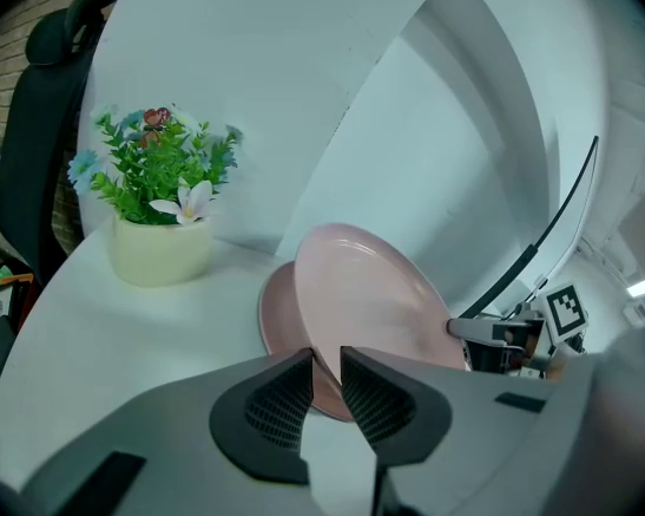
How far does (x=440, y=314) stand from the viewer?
0.672 feet

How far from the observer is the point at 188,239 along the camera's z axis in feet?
0.54

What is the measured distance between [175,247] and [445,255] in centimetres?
97.3

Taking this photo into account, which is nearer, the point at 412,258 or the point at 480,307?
the point at 480,307

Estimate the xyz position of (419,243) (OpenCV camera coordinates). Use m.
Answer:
(0.396, -0.060, 0.676)

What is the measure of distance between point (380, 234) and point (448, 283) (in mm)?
713

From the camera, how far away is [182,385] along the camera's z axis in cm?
5.1

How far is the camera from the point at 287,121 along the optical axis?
0.655 feet

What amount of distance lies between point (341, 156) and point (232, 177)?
292mm

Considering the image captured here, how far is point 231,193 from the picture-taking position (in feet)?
0.79

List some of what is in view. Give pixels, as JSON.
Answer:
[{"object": "held plate", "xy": [375, 304]}]

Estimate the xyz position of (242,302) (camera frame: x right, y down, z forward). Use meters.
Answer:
(-0.104, 0.058, 0.216)

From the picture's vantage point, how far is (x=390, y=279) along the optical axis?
0.736 feet

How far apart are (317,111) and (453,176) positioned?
0.57 metres

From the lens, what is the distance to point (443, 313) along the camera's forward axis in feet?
0.67

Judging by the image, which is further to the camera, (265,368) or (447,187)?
(447,187)

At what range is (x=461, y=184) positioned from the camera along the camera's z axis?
53.7cm

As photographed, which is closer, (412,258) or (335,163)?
(335,163)
